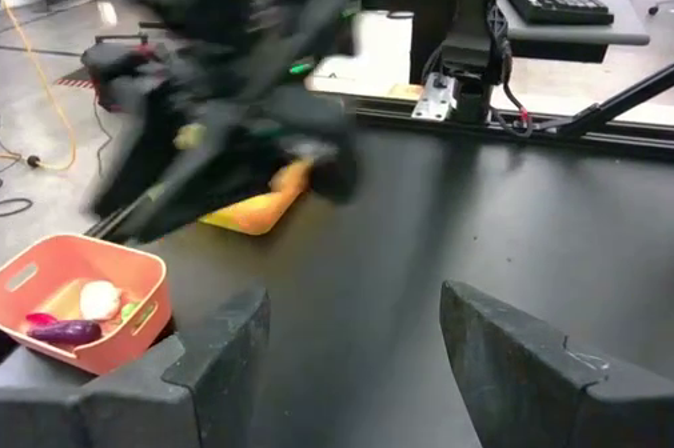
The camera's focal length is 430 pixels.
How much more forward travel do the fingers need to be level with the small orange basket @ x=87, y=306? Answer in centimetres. 25.3cm
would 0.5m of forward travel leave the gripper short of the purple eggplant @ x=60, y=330 No
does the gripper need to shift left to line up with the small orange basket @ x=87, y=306 Yes
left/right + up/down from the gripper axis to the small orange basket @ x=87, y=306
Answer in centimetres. Left by 22.6cm; down by 15.5cm
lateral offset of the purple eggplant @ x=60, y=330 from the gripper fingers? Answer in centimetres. Left by 22.7cm
